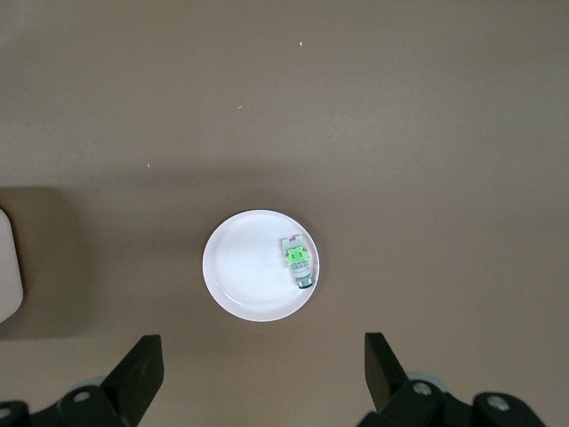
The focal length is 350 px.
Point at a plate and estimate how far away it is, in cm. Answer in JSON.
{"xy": [250, 279], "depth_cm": 56.2}
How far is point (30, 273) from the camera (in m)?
0.559
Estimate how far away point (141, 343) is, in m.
0.137
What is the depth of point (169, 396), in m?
0.600
